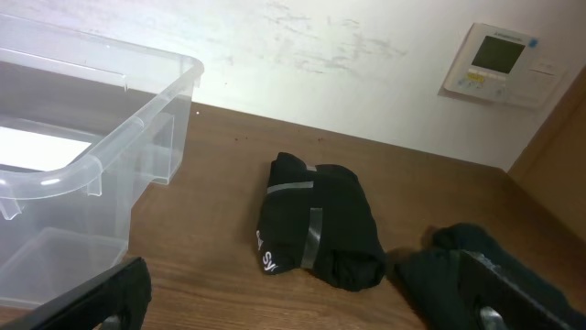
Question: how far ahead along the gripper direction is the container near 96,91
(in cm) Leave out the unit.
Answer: 32.4

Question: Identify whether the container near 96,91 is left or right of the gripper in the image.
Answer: left

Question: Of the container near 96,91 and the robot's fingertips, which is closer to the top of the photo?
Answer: the container near 96,91

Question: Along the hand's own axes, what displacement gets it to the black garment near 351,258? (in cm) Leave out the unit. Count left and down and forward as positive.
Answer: -5.8, 13.0, 15.1

